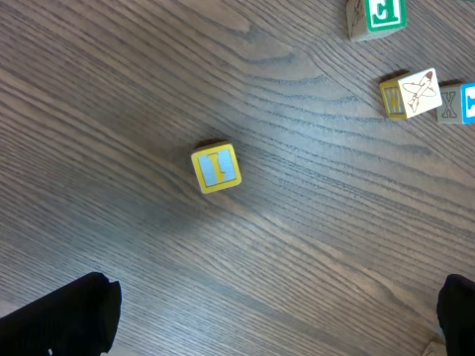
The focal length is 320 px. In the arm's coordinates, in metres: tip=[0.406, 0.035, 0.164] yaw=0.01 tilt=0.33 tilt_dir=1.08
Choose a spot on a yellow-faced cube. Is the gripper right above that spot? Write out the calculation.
Yellow-faced cube: pixel (214, 161)
Where the gripper would land: (232, 185)
Error right in the image ≈ -0.014 m
Error up in the image ≈ 0.023 m
Image right, in the arm's axes = (cos(yaw), sin(yaw)) = (cos(0.01), sin(0.01)) = (1.000, 0.010)
Image up, in the arm's axes = (-sin(yaw), cos(yaw)) = (-0.010, 1.000)
Move = error right × image right + error up × image up = -0.014 × (1.000, 0.010) + 0.023 × (-0.010, 1.000) = (-0.014, 0.023) m
Goal = tip + move = (0.406, 0.035) + (-0.014, 0.023) = (0.392, 0.058) m
Distance to move = √((-0.014)² + 0.023²) = 0.027 m
Lined up (within 0.02 m)? 0.027 ≥ 0.02, so no
